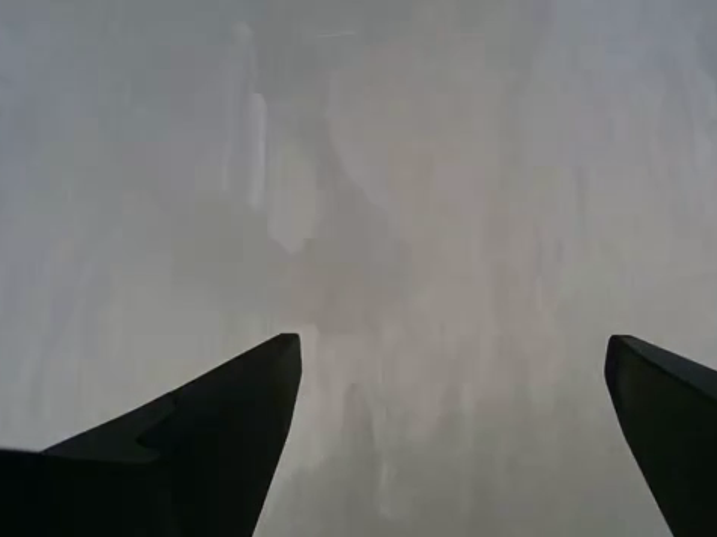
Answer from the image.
Please determine how far apart point (618, 189) and point (367, 169) are. Measure in centimeters.
about 8.4cm

Please determine how far apart point (583, 107) and point (607, 122) are. Measure in centimeters.
about 1.0cm

Please determine how far apart point (405, 377) and point (444, 484) are. Measure in centimeters.
about 3.1cm

Say the depth of point (367, 169). Measure in centimeters.
about 17.2cm

How far away does point (583, 107) sit from the point where this was shot? Measure in centimeters.
about 16.7cm

Find the depth of point (578, 27). Measure in centimeters.
about 17.9cm

what is distance of point (618, 189) to the camera
Measure in centimeters.
about 15.4cm

